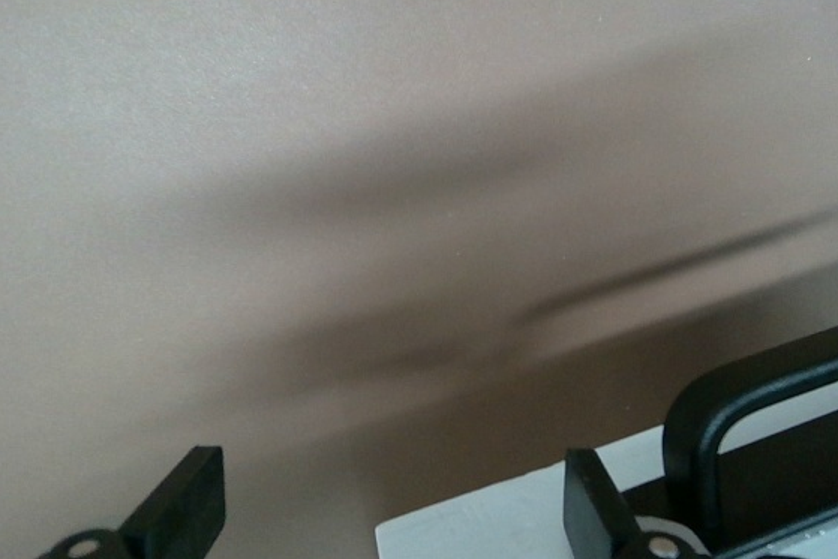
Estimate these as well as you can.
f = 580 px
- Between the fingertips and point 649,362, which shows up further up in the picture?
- point 649,362
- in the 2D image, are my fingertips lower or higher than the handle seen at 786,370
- lower
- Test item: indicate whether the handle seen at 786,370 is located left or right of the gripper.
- right
